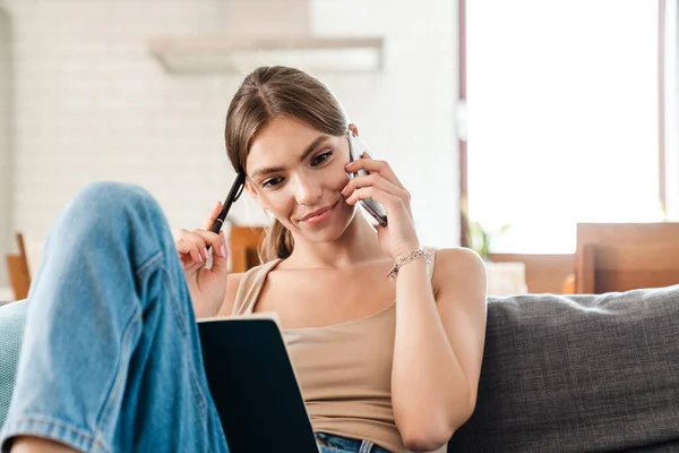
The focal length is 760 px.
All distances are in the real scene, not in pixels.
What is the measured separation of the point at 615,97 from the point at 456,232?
4.10ft

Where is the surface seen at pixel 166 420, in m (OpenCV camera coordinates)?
(-0.18, 0.20, 0.79)

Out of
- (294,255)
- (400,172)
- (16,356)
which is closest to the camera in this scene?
(16,356)

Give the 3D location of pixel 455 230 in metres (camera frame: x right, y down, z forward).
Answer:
(0.69, 0.02, 4.49)

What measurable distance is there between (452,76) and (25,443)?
4043 mm

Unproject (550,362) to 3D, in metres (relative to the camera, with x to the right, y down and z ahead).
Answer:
(0.38, 0.24, 1.36)

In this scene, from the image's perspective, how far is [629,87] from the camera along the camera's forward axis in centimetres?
454

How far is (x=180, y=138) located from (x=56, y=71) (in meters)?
0.86

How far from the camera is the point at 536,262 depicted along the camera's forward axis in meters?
2.97

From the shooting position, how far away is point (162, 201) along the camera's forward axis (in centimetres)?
450

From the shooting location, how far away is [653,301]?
4.60 feet

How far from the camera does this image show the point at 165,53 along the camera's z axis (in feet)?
13.9

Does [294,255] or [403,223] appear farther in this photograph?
[294,255]

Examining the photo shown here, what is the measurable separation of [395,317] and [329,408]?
0.20m

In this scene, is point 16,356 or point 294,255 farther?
point 294,255

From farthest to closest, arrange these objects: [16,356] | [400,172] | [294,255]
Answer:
[400,172] → [294,255] → [16,356]

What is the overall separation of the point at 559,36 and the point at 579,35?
12cm

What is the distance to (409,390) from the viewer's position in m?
1.21

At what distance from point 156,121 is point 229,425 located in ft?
12.4

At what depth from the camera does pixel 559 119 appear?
14.8 feet

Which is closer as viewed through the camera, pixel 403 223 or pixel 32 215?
pixel 403 223

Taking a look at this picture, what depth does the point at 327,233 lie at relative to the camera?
4.72ft

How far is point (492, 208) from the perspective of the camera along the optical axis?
4.51 metres
